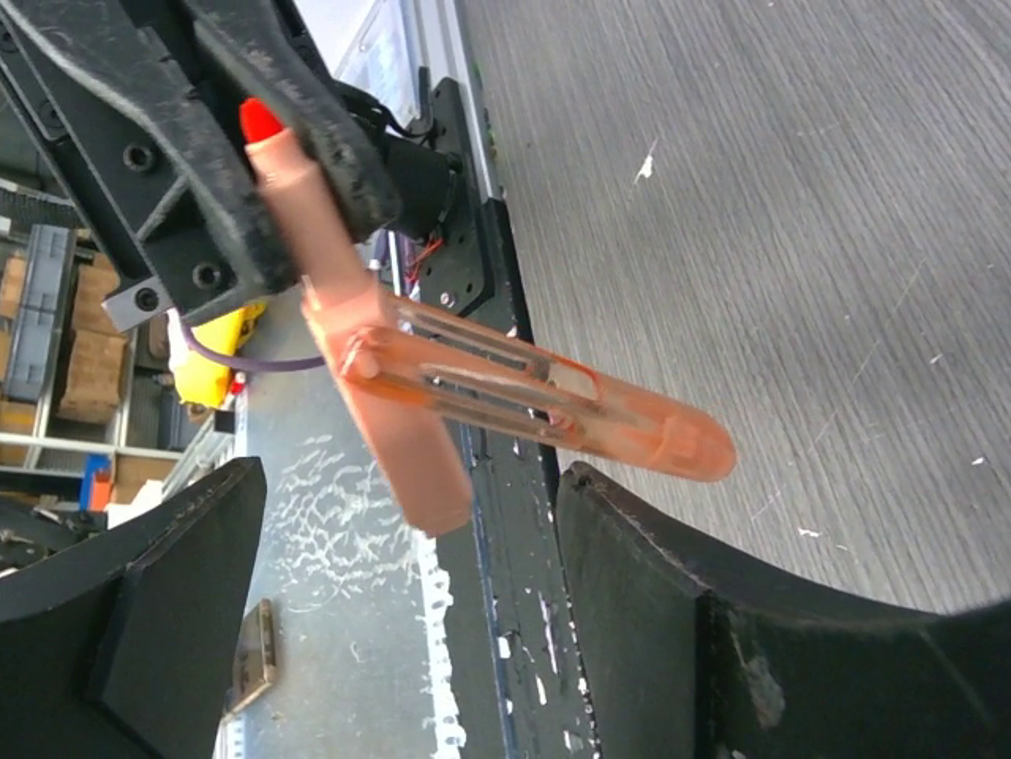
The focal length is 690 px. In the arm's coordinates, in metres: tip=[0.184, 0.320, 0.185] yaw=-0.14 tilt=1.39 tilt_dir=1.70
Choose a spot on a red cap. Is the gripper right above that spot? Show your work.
Red cap: at (263, 125)
Where the gripper would land: (812, 539)
Gap right in the image: about 0.045 m, after correcting for the viewing angle (in raw pixels, the point is left of the landing spot)
Gap up in the image: about 0.034 m
Image right, in the arm's axes = (cos(yaw), sin(yaw)) = (cos(-0.14), sin(-0.14)) = (0.990, -0.140)
Image up, in the arm's axes = (-sin(yaw), cos(yaw)) = (0.140, 0.990)
Move = gap right * image right + gap up * image up = 0.045 * (0.990, -0.140) + 0.034 * (0.140, 0.990) = (0.049, 0.027) m
Goal = tip + move = (0.184, 0.320) + (0.049, 0.027) = (0.233, 0.347) m
Length of the move = sqrt(0.049^2 + 0.027^2) = 0.056 m
Lined up (within 0.02 m)? 0.056 >= 0.02, so no
